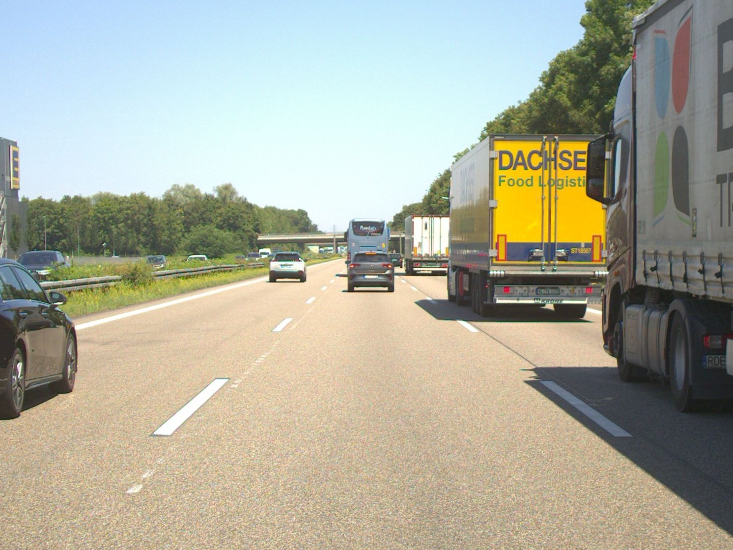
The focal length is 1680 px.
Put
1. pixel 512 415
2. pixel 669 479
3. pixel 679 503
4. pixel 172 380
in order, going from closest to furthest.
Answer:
1. pixel 679 503
2. pixel 669 479
3. pixel 512 415
4. pixel 172 380

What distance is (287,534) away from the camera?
357 inches

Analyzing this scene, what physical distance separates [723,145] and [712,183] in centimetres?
44

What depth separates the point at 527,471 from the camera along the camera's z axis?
38.4 feet

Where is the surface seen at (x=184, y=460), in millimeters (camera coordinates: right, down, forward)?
(-1320, 1338, 12263)

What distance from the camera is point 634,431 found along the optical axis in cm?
1421

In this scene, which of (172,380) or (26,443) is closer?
(26,443)

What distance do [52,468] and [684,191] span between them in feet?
22.6

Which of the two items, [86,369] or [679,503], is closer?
[679,503]

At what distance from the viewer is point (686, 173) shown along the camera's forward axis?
15.9 meters

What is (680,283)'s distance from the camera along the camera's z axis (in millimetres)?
16386

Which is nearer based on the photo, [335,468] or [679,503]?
[679,503]

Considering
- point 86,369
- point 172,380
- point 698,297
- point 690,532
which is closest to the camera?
point 690,532

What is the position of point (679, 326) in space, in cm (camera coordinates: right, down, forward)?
(308, 50, 1653)

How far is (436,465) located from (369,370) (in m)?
9.20

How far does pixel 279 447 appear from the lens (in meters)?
12.9

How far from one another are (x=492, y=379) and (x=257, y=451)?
299 inches

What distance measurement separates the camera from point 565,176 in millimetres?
34610

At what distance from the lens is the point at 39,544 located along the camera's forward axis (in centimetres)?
886

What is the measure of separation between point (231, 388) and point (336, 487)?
25.5 feet

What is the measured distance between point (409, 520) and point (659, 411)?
23.0 ft

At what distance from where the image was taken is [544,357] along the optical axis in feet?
79.1

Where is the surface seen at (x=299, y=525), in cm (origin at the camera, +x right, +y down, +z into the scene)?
(-37, 138, 934)
